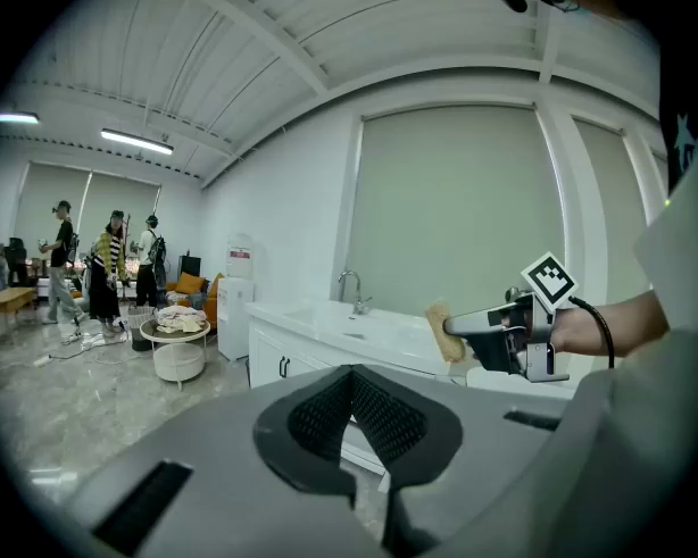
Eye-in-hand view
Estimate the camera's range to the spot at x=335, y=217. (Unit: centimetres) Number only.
126.5
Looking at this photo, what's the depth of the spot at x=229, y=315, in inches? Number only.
59.5
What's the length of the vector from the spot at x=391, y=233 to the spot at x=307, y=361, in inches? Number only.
40.1
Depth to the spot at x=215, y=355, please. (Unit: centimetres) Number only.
154.3
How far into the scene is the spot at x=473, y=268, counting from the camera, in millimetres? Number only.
959
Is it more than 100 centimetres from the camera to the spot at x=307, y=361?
nope
